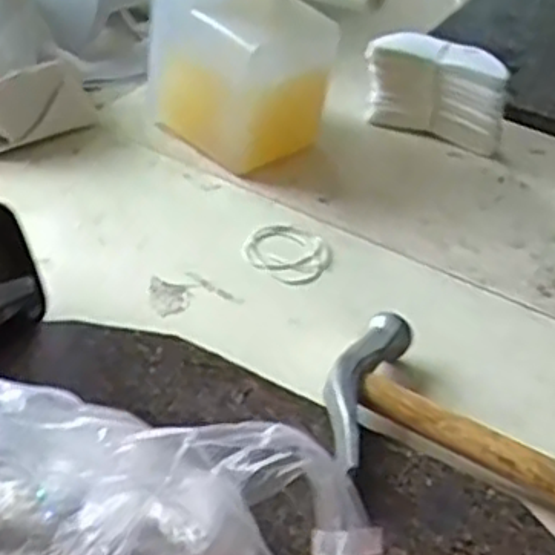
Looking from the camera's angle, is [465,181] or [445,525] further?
[465,181]

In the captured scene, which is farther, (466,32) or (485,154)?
(466,32)

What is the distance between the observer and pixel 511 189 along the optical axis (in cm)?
75.9

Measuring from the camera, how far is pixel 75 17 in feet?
2.764

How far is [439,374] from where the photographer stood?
1.772 ft

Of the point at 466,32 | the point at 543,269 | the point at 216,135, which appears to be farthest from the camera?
the point at 466,32

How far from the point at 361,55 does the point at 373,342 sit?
345 millimetres

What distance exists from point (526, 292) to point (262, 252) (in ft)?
0.650

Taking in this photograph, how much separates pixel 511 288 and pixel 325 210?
0.153m

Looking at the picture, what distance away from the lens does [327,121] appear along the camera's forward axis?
0.754 metres

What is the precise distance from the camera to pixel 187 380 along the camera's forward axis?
1.590 ft

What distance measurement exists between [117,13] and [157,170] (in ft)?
1.073

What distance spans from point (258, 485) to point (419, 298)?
271 millimetres

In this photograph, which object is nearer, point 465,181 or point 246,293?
point 246,293

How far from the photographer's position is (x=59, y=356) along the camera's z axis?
1.632 ft

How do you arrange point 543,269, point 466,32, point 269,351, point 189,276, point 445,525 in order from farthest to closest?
point 466,32, point 543,269, point 189,276, point 269,351, point 445,525

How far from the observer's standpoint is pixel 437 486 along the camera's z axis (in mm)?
447

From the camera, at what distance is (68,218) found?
60.9 cm

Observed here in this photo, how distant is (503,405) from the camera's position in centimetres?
53.3

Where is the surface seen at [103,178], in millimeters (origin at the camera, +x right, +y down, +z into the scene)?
(-134, -76, 670)

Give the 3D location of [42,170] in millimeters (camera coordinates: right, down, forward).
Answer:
(-178, -80, 658)

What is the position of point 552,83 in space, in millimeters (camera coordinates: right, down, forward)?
(278, -196, 878)

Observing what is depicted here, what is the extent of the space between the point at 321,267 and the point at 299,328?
6.7 cm
